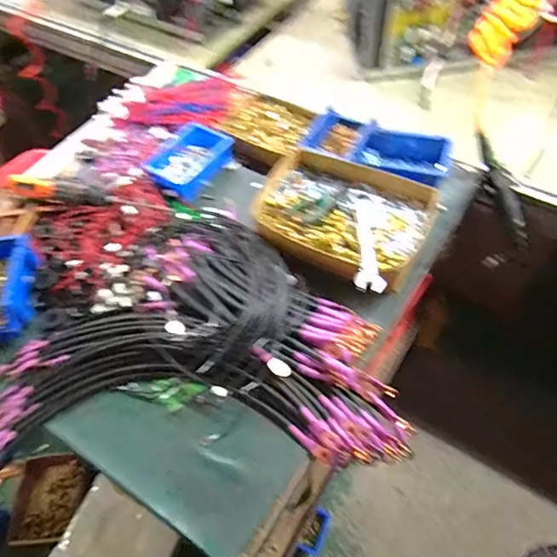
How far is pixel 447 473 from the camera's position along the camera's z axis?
1.29 metres

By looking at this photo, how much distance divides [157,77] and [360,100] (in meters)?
0.48

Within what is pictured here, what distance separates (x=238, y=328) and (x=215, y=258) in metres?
0.15

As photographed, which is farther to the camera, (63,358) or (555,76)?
(555,76)

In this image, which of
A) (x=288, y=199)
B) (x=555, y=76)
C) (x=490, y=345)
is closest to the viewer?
(x=288, y=199)

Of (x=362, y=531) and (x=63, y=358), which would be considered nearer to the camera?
(x=63, y=358)

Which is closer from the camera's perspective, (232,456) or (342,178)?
(232,456)

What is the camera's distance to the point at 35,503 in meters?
1.27

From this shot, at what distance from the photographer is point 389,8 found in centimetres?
98.2

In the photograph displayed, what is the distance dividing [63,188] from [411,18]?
0.80 meters

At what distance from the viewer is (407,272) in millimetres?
747

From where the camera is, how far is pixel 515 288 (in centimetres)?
153.5

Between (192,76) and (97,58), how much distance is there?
0.40 meters

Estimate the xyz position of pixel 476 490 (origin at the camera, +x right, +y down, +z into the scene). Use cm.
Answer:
(53.3, 57.2, 128.0)

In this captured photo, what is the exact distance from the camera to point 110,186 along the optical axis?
88.2 centimetres

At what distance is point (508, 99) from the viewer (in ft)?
3.34

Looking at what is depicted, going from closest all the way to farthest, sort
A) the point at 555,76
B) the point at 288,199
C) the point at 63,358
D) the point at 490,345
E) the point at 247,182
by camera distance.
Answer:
the point at 63,358 → the point at 288,199 → the point at 247,182 → the point at 555,76 → the point at 490,345

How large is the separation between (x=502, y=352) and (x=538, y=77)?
0.83 m

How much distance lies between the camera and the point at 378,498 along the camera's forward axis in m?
1.26

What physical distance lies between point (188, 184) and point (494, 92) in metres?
0.68

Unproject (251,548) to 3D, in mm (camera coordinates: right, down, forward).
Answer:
(-31, 314, 554)

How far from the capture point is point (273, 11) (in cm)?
128.2

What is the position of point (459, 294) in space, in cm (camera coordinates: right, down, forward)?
(61.3, 5.3, 160.9)
